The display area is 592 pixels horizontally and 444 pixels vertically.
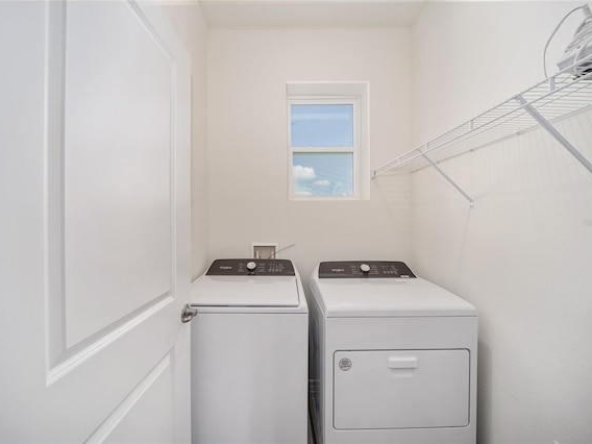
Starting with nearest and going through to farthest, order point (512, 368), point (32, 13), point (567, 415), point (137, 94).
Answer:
point (32, 13) < point (137, 94) < point (567, 415) < point (512, 368)

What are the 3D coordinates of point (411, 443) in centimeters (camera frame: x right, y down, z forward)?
(51, 99, 115)

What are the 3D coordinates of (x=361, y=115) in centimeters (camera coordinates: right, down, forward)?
(54, -89, 213)

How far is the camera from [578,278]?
871 mm

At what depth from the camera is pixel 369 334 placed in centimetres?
118

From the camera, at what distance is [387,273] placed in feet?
5.73

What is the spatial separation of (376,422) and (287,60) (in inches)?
91.2

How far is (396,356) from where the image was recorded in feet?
3.81

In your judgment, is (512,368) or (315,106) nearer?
(512,368)

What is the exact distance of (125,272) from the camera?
669 millimetres

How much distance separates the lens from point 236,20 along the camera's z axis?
1845 mm

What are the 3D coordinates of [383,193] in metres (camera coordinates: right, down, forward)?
(0.68, -0.22, 2.01)

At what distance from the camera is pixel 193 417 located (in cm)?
116

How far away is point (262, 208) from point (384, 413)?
1416 mm

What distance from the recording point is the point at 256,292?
1.35 m

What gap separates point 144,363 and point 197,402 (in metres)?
0.59

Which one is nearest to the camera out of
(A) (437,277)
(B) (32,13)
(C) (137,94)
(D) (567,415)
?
(B) (32,13)

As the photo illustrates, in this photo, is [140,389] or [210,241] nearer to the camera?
[140,389]

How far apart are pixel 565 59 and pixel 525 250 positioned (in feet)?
2.24

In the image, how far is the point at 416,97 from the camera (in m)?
1.92

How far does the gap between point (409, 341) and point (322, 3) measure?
2.14m

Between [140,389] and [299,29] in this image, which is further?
[299,29]

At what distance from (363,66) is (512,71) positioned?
1.12 m
